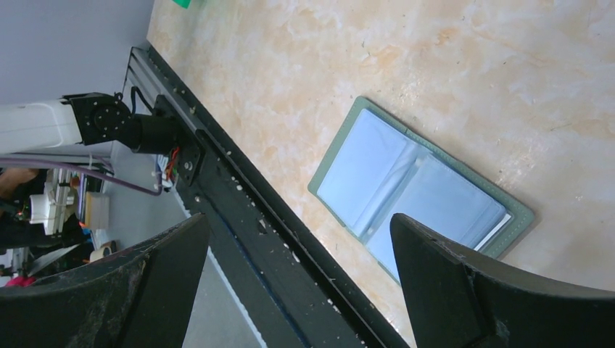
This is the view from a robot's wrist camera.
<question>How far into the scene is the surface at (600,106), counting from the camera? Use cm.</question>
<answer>It's about 17.0 centimeters away.</answer>
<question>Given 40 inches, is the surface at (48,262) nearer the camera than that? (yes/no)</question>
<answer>No</answer>
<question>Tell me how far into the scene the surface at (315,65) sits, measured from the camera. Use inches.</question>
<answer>Looks like 12.4 inches.</answer>
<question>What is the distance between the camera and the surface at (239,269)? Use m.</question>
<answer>Roughly 0.400 meters.</answer>
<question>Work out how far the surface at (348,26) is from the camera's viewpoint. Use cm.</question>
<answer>The camera is 28.7 centimeters from the surface at (348,26).</answer>
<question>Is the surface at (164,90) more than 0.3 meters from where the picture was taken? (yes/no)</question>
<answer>Yes</answer>
